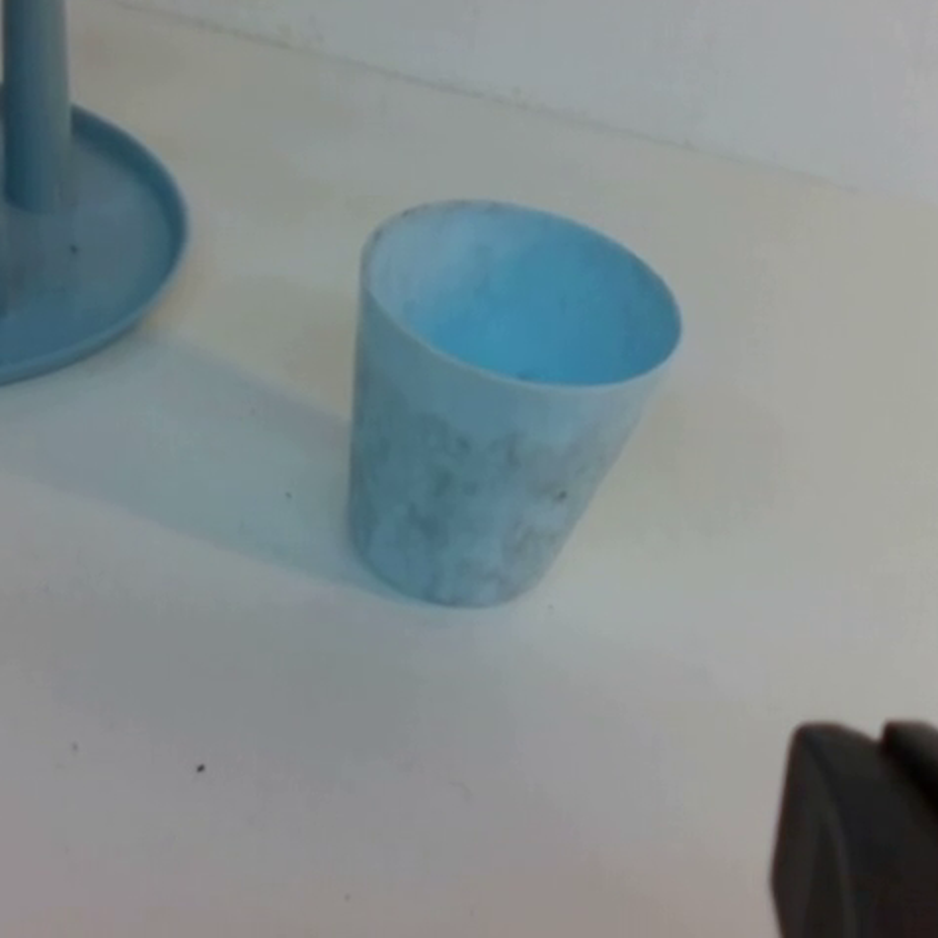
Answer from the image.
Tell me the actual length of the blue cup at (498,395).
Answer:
106 mm
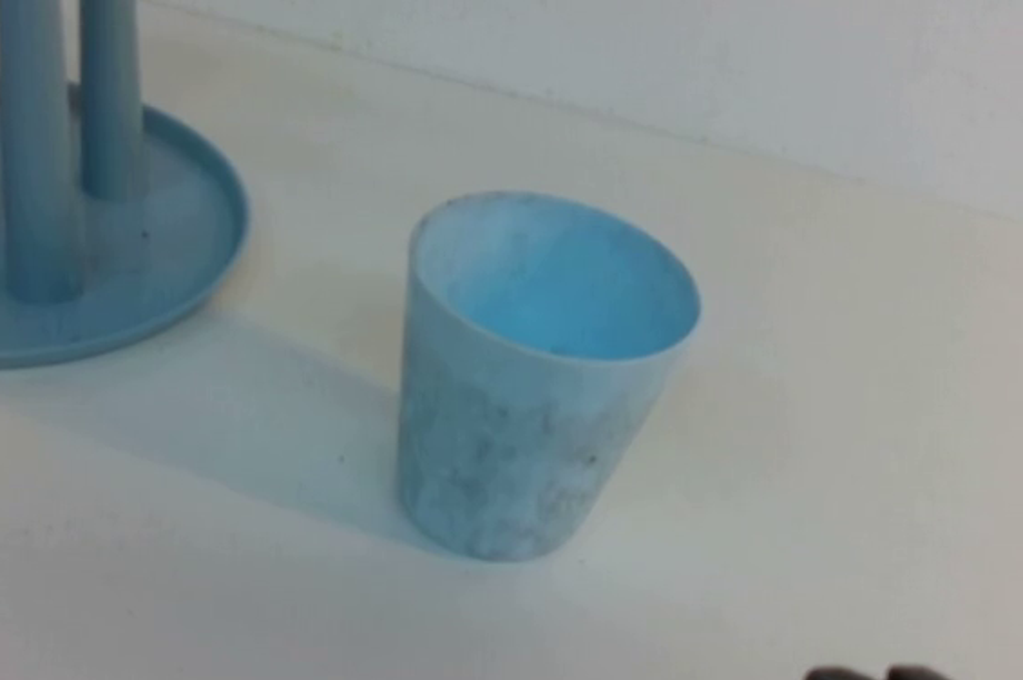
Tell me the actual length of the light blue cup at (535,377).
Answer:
105 mm
